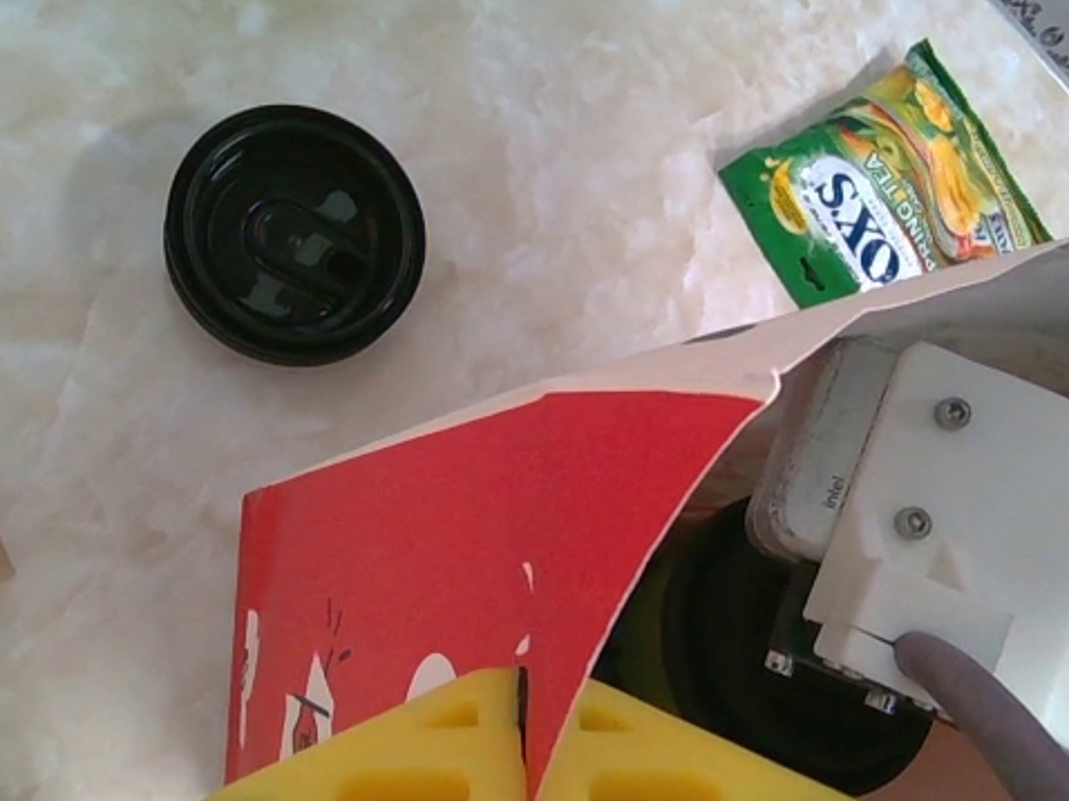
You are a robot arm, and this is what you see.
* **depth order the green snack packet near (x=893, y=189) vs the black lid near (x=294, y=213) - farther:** The green snack packet.
